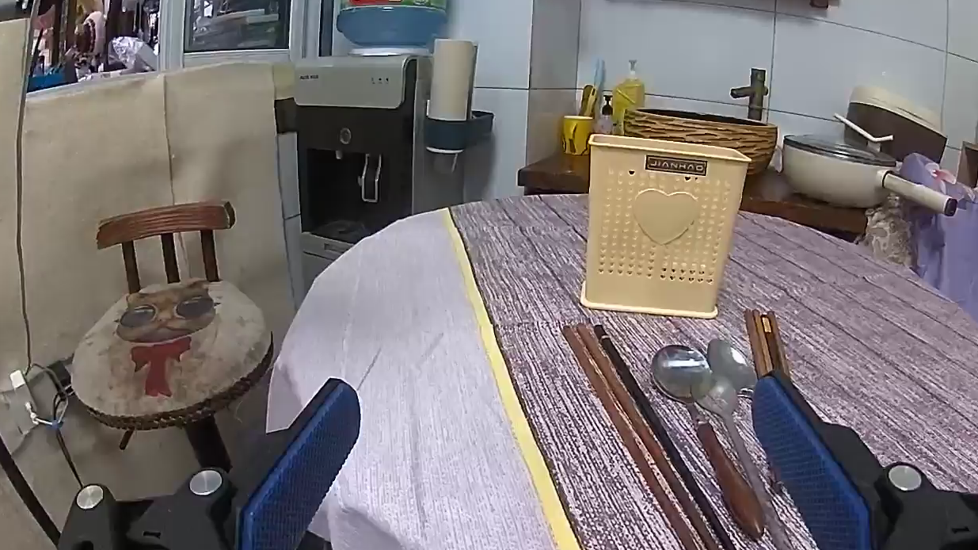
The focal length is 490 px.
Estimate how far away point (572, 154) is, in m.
1.334
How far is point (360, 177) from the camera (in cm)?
99.7
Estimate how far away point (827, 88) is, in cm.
122.8
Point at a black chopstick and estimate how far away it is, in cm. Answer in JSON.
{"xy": [607, 345], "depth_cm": 38.4}
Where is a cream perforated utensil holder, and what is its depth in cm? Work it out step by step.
Position in the image: (664, 202)
Opposite edges: (589, 220), (732, 233)
Size in the image = √((732 - 589)² + (233 - 220)²) = 144 px
True size ≈ 13.0 cm
Depth = focal length · true size / size in the image = 490 · 13.0 / 144 = 44.2 cm
